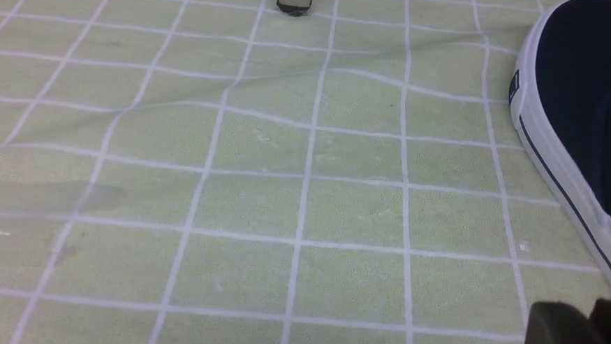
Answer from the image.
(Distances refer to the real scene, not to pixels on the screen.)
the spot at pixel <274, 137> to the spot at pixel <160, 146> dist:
0.056 metres.
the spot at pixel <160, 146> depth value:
0.314 metres.
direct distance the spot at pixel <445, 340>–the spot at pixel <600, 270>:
0.084 metres.
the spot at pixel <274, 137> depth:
0.325 metres.
